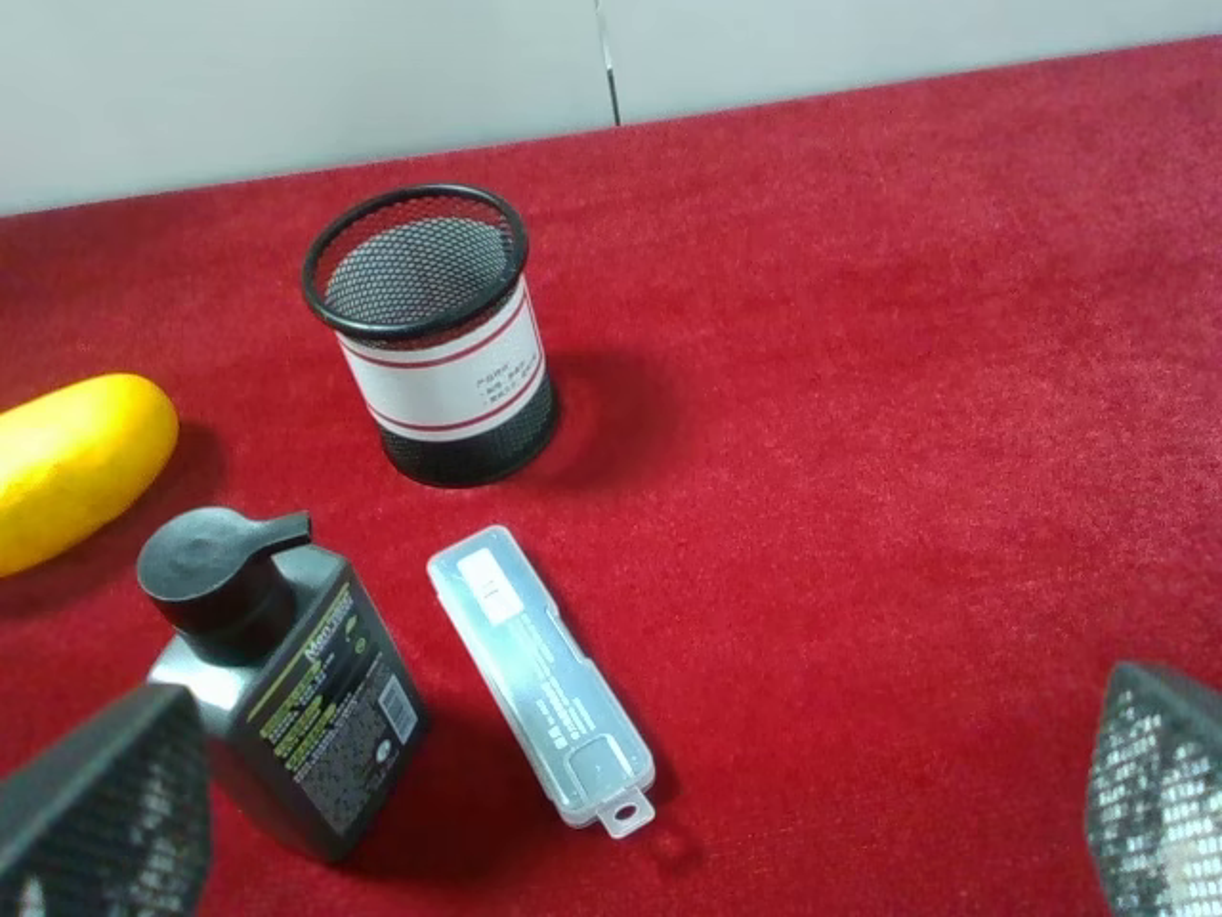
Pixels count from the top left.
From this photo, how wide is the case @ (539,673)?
3.7 cm.
